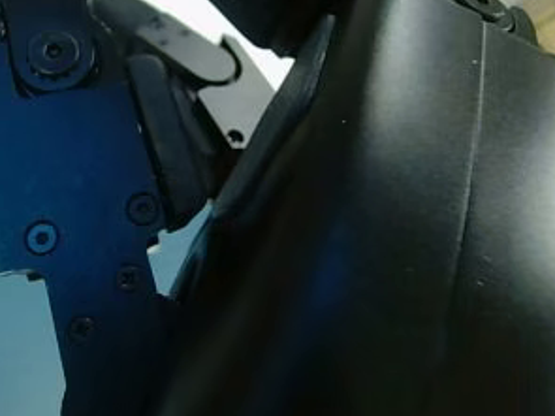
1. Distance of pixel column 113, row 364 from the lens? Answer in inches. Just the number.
2.9
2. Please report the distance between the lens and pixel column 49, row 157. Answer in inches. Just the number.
2.8
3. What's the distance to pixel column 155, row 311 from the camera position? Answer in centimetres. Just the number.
7.4
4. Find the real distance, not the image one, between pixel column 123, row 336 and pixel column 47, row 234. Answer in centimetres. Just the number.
1.6
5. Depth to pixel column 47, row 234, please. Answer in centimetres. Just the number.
7.2
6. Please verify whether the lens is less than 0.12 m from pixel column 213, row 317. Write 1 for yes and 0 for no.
1
